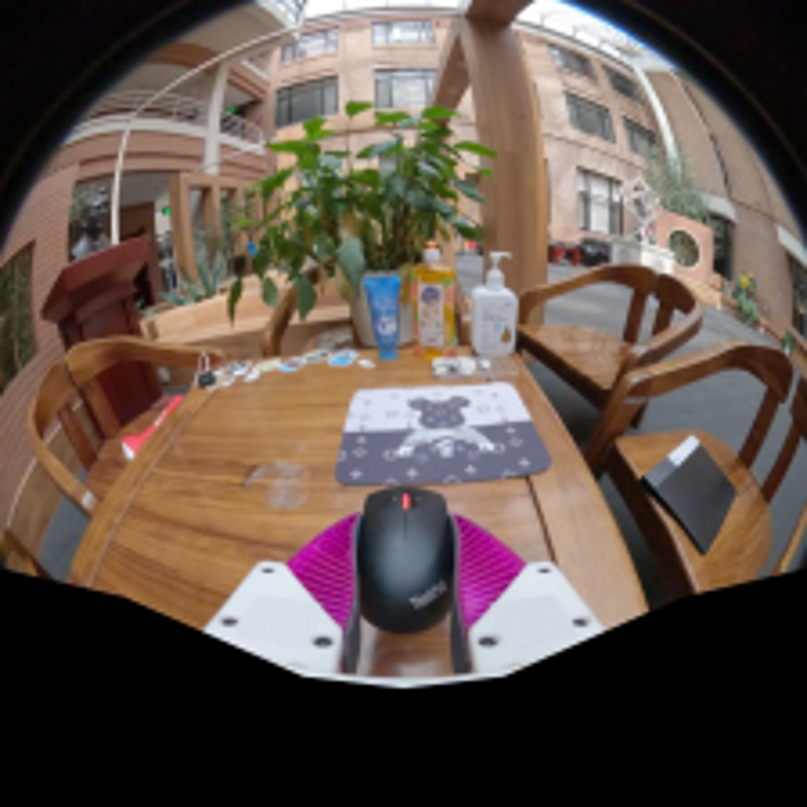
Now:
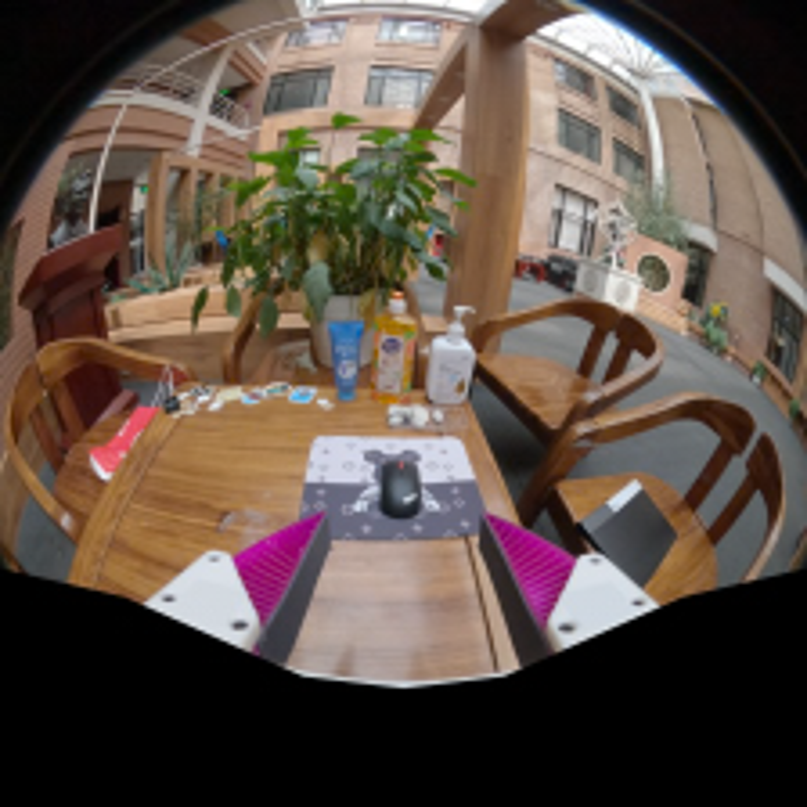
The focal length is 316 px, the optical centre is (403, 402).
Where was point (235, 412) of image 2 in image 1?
[272, 379]
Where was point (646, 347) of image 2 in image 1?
[686, 305]
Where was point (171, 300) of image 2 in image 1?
[207, 308]
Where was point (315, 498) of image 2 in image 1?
[354, 446]
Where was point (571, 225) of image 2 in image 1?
[598, 207]
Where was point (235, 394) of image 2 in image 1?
[273, 365]
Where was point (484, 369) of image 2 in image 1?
[530, 338]
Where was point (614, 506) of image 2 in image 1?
[675, 459]
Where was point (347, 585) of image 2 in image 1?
hidden
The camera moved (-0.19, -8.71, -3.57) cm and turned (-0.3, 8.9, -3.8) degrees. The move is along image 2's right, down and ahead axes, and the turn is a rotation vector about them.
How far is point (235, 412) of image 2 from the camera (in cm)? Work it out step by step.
In image 1: (272, 379)
Lens distortion: too large to triangulate
Depth ≈ 56.3 cm
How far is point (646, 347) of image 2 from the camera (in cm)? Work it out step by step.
In image 1: (686, 305)
Lens distortion: too large to triangulate
Depth ≈ 95.2 cm
